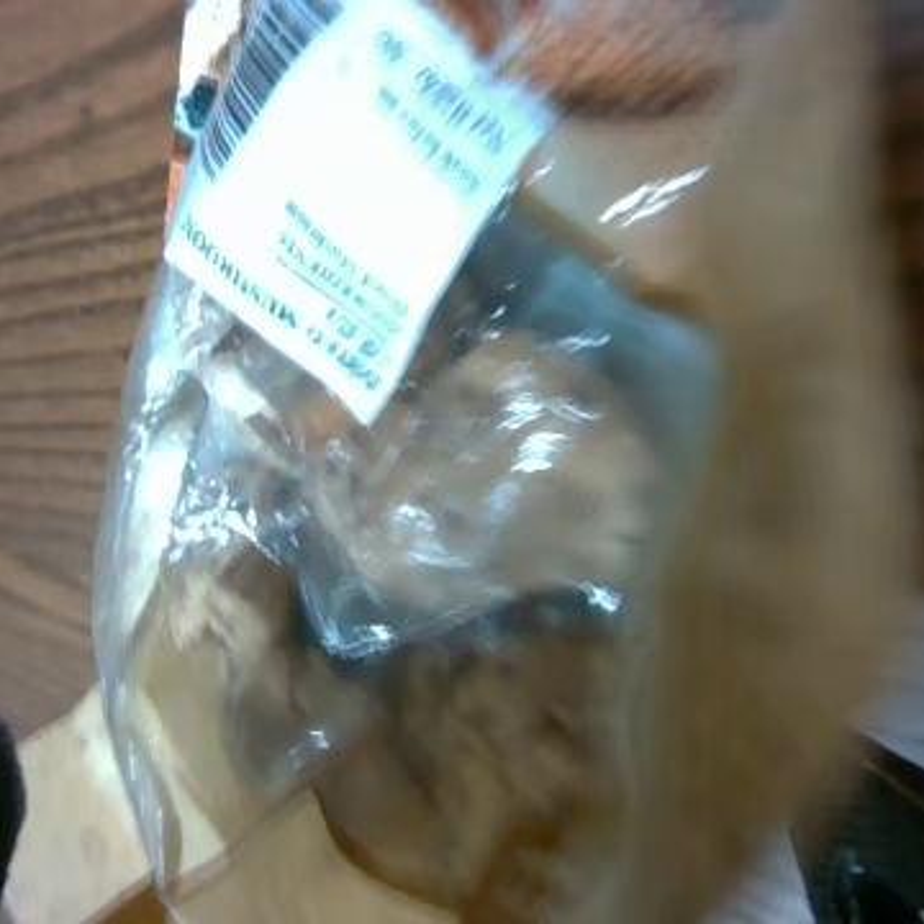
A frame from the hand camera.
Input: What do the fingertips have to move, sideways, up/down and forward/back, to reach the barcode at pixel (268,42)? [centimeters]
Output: 1.7 cm to the left; 7.5 cm up; 4.3 cm forward
